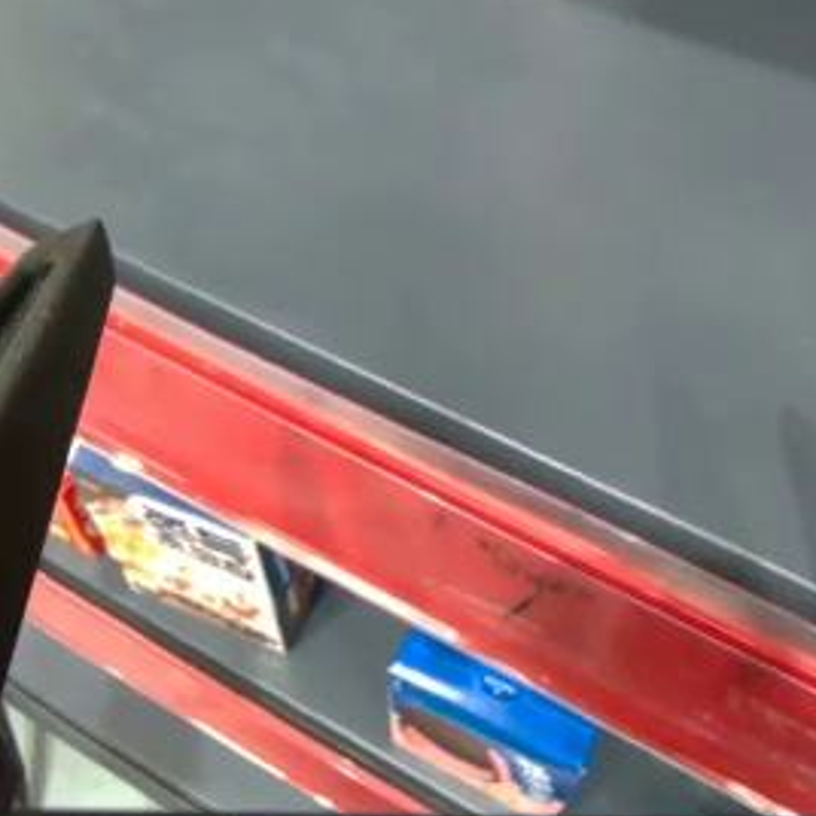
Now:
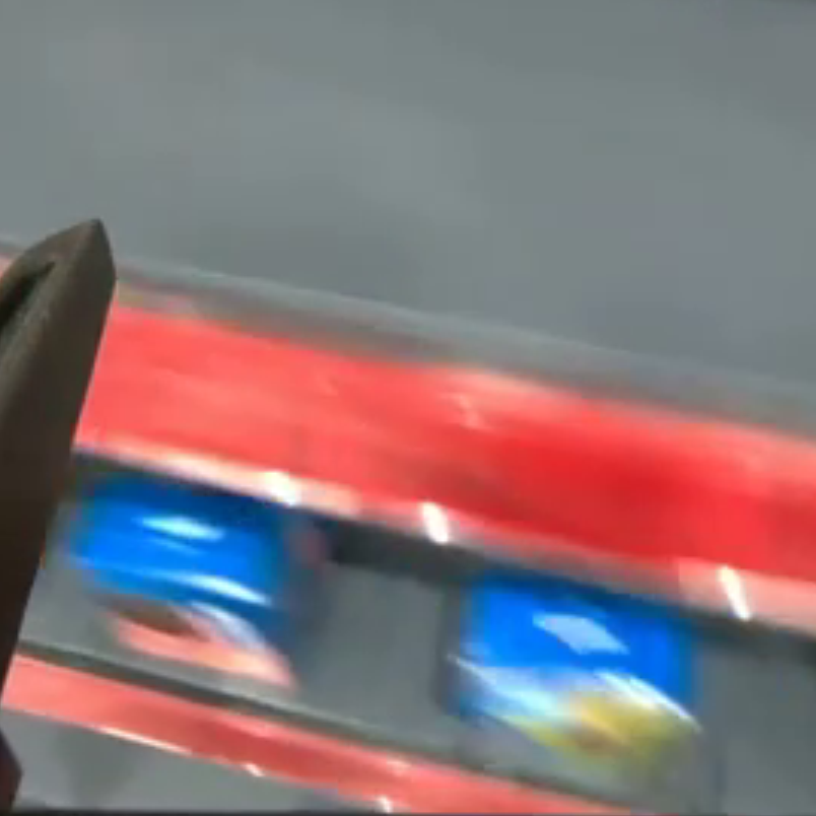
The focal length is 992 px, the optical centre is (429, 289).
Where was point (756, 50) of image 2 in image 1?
out of view
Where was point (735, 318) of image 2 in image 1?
out of view
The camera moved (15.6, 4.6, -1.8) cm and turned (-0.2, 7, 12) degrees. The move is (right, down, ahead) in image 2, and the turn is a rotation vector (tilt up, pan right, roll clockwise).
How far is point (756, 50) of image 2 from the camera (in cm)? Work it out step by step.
In image 1: out of view, so can't triangulate
Depth ≈ 29.0 cm
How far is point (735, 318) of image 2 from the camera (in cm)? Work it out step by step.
In image 1: out of view, so can't triangulate
Depth ≈ 23.5 cm
